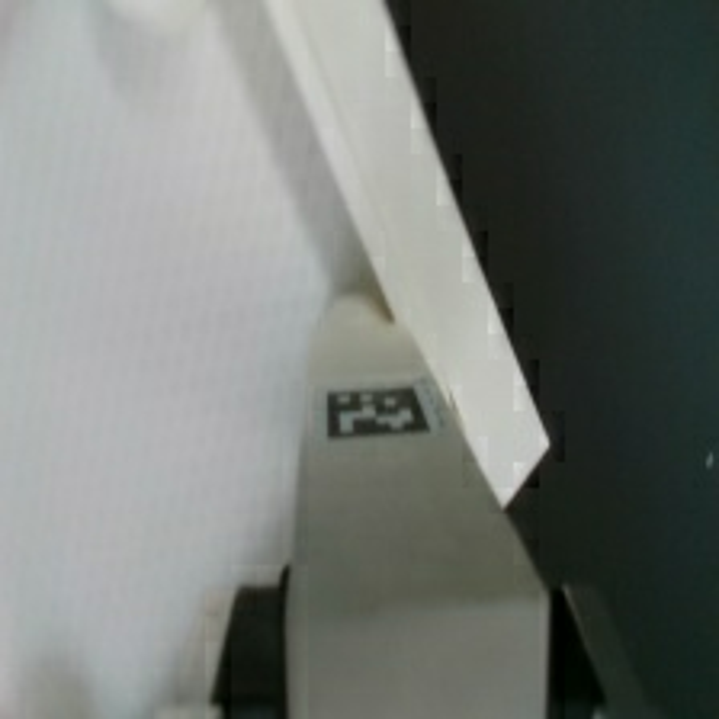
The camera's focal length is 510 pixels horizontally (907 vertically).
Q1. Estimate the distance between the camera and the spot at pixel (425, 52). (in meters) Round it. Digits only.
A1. 0.18

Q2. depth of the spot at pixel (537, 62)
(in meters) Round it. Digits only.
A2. 0.18

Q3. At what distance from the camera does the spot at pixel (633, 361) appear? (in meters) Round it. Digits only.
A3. 0.20

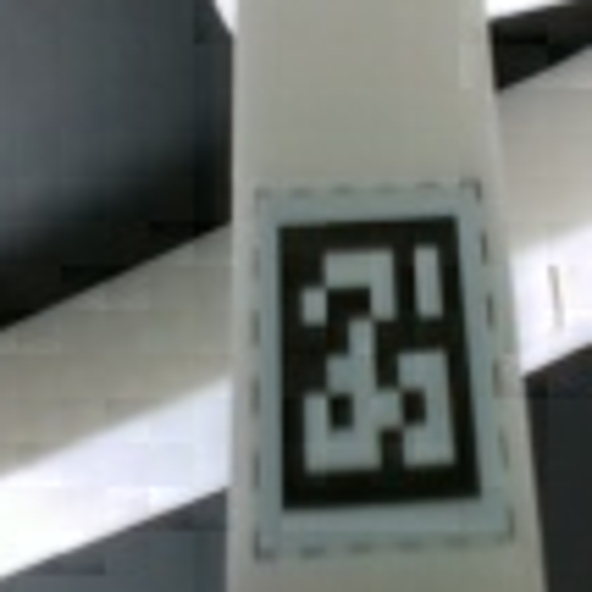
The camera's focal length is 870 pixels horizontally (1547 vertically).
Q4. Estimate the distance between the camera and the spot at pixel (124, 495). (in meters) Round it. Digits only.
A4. 0.21

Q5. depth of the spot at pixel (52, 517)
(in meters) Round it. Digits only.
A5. 0.22

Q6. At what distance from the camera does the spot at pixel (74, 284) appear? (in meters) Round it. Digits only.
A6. 0.23

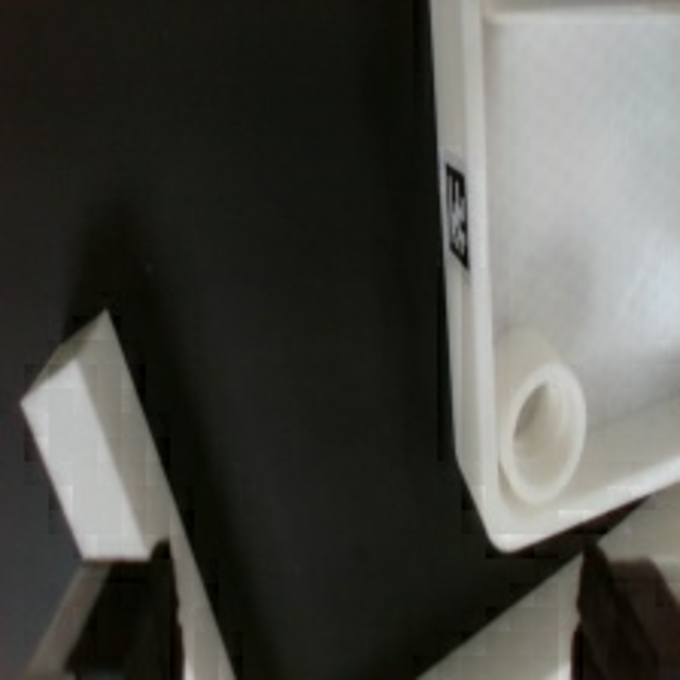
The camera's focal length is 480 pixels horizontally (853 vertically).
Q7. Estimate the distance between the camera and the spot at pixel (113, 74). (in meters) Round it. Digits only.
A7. 0.17

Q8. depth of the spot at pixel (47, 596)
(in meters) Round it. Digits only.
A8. 0.20

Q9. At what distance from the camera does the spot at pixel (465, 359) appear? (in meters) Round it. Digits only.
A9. 0.19

